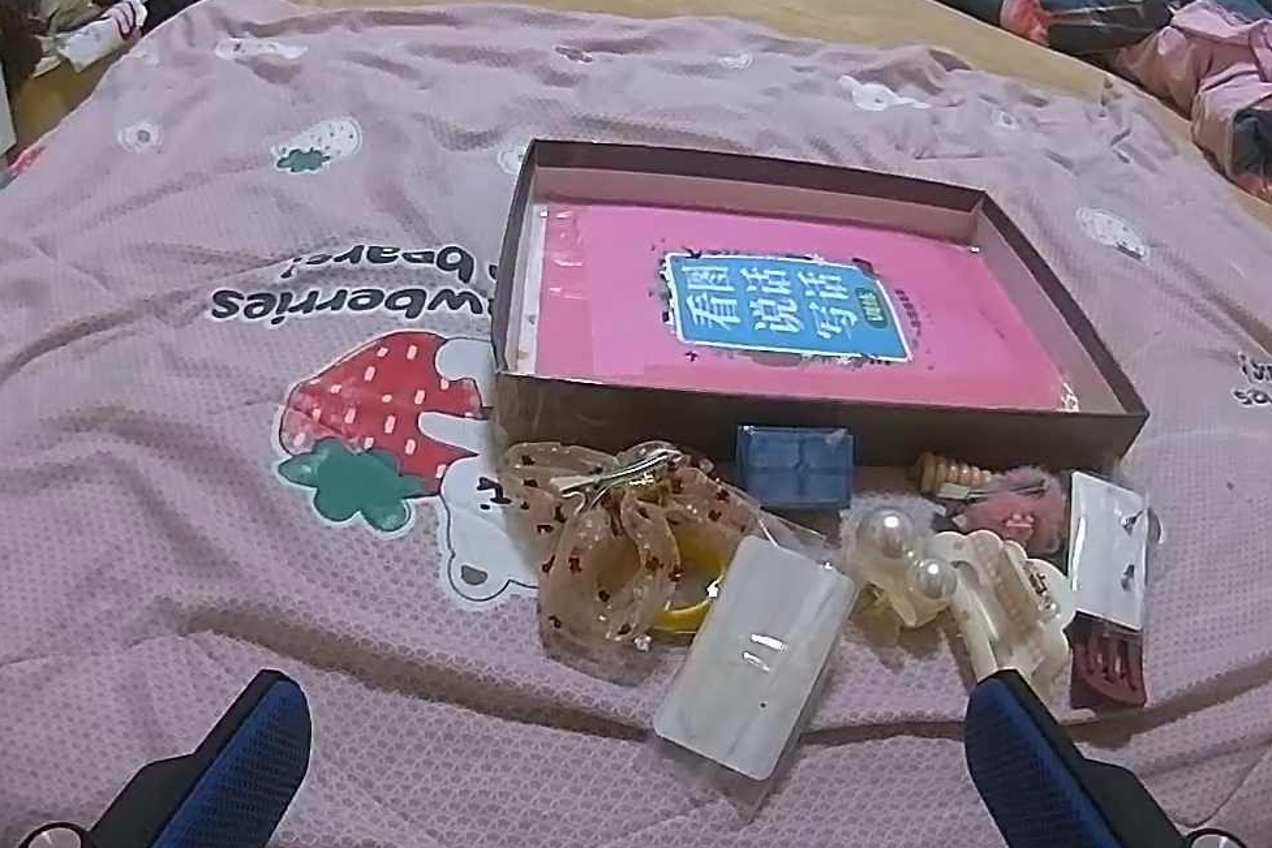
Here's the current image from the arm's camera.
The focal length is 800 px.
1. Horizontally in the photo, is the path from the blue case located at x=793, y=463 to the shallow brown box located at x=548, y=400 to the right or to the left?
left
2. Is the 1.2 cm finger gap wide enough to fit the blue case located at x=793, y=463? (yes/no)
no
3. left or right: which way does the shallow brown box located at x=548, y=400 go to reach the pink booklet?
right
